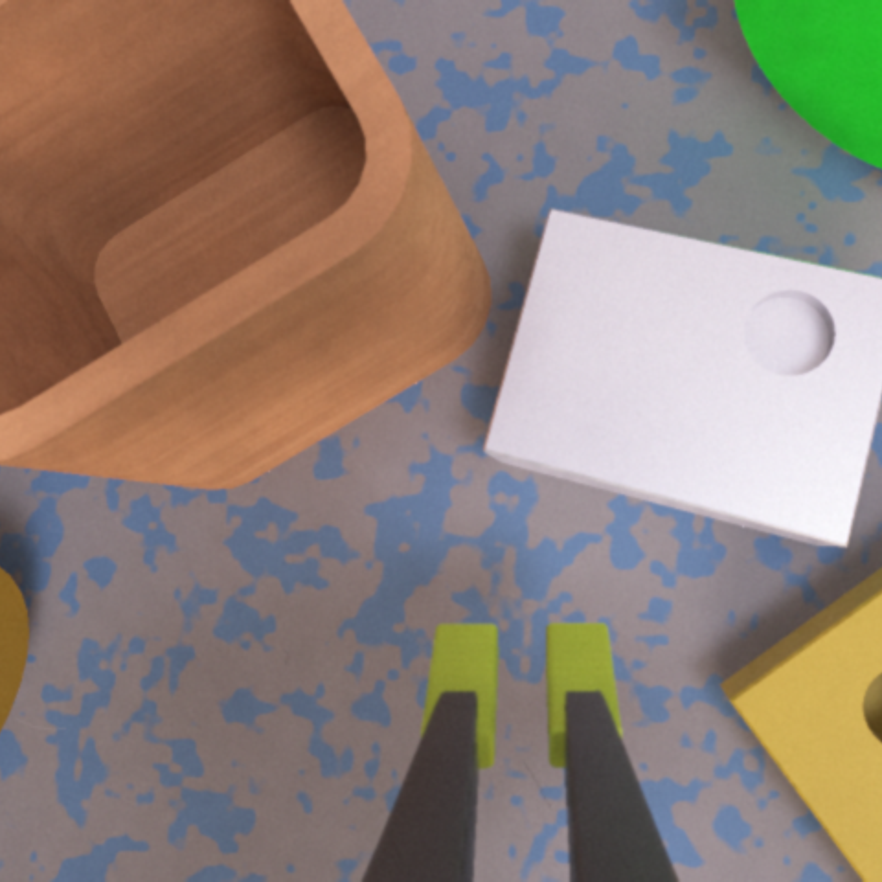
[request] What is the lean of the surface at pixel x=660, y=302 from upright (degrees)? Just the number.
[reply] 90
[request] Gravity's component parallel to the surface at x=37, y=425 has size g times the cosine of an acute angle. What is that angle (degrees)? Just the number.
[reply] 90
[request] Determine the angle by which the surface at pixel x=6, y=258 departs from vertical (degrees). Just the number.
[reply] 0
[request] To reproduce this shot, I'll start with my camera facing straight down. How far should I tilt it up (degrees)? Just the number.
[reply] 15
